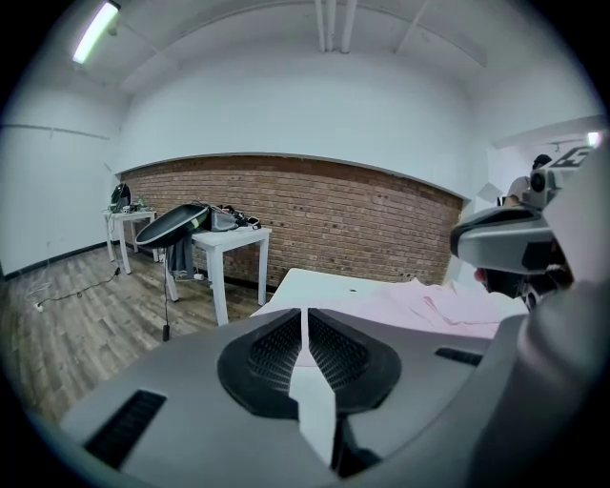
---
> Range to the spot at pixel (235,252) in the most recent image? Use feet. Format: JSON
{"result_ft": 4.7}
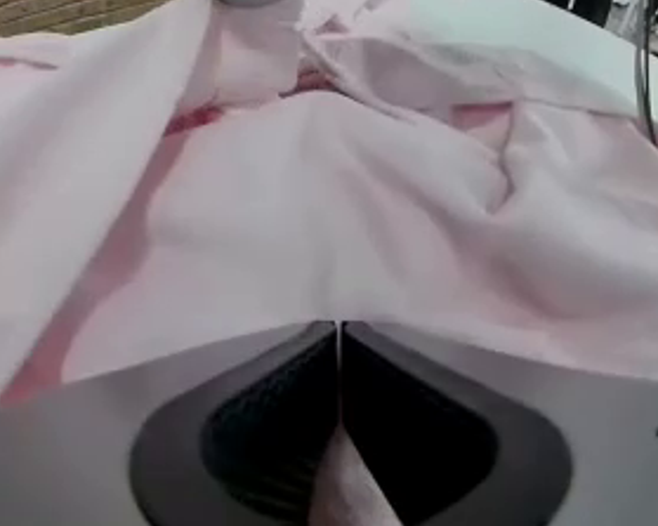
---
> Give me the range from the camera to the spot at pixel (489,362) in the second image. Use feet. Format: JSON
{"result_ft": 0.3}
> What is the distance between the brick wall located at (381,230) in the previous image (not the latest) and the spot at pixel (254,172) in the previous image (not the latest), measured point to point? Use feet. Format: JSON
{"result_ft": 4.4}
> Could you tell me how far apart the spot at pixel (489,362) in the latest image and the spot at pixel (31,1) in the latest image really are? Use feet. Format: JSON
{"result_ft": 4.6}
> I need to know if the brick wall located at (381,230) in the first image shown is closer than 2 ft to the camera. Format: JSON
{"result": false}
